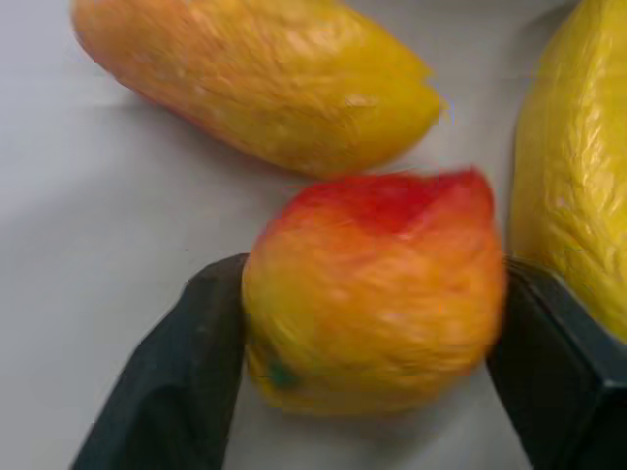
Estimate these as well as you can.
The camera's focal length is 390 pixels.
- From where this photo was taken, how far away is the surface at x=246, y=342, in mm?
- 77 millimeters
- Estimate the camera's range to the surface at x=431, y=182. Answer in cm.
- 7.5 centimeters
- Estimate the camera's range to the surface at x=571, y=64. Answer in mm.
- 101 millimeters
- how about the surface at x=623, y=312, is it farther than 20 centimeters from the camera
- no
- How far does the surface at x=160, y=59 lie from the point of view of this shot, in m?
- 0.098 meters
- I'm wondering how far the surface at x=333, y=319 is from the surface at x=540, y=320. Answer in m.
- 0.035 meters
